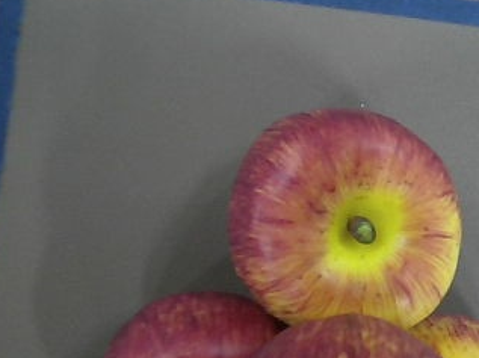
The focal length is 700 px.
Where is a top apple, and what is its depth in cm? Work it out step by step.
Position in the image: (346, 224)
Edges: (230, 212), (460, 221)
Apparent size = √((460 − 230)² + (221 − 212)²) = 230 px
True size ≈ 6.7 cm
Distance = focal length × true size ÷ apparent size = 700 × 6.7 ÷ 230 = 20.4 cm
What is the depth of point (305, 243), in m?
0.196
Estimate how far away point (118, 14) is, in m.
0.253
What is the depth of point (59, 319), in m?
0.246
